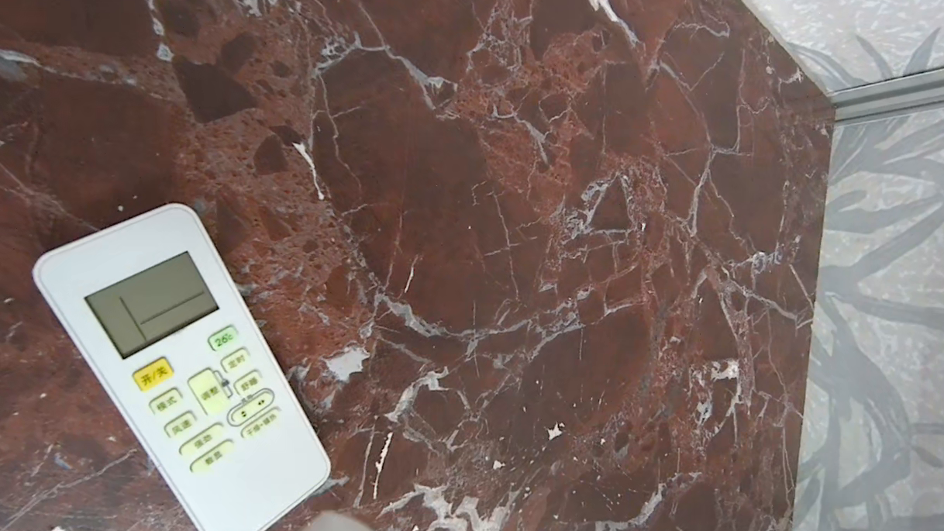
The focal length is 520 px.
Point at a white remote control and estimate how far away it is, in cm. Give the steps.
Location: (138, 287)
Edges: (104, 230), (278, 518)
Span in pixels = sqrt((278 - 104)**2 + (518 - 230)**2) = 336 px
Real span ~ 13.0 cm
Depth = focal length * real span / span in pixels = 520 * 13.0 / 336 = 20.1 cm
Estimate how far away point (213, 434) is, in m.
0.212
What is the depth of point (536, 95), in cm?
34.2
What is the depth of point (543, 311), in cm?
34.9
